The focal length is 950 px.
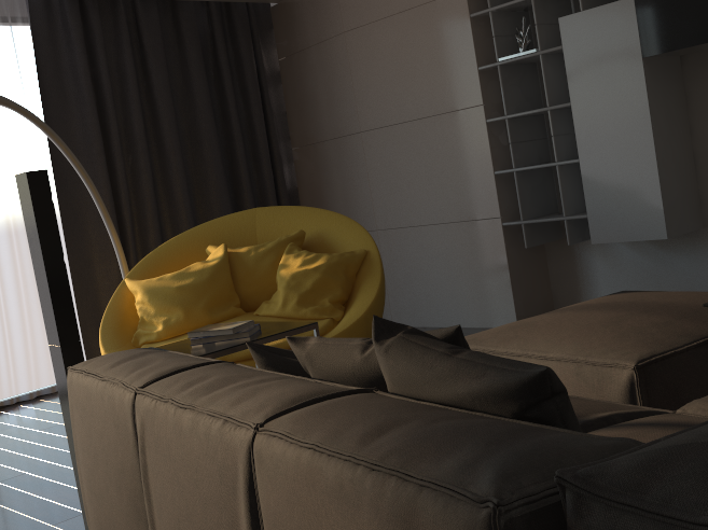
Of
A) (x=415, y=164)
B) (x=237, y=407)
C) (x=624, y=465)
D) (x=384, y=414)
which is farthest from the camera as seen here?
(x=415, y=164)

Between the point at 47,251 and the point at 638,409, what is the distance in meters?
1.95

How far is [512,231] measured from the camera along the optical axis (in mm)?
5863

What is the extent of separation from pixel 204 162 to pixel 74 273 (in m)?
1.32

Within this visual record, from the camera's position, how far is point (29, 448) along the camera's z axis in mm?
4897

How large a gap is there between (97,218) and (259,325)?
116 inches

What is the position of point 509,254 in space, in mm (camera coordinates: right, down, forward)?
(962, -64, 5831)

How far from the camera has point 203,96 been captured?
6.88m

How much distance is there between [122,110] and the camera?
6.54 meters

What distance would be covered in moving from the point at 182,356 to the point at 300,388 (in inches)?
33.8

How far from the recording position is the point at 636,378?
9.35 ft

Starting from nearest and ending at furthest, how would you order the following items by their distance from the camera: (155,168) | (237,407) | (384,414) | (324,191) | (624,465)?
(624,465)
(384,414)
(237,407)
(155,168)
(324,191)

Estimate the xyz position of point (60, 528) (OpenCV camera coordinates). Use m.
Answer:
(-1.06, 0.95, 3.51)

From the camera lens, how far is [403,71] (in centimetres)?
620

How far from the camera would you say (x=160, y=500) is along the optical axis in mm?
2196

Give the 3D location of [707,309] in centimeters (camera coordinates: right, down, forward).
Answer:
(125, 16, 328)

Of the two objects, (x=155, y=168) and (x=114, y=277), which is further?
(x=155, y=168)

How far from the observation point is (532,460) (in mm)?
1212

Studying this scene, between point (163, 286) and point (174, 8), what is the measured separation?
268cm

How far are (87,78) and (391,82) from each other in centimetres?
197

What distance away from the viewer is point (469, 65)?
576 cm

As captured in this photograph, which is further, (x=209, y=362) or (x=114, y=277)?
(x=114, y=277)

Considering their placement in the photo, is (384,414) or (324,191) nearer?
(384,414)
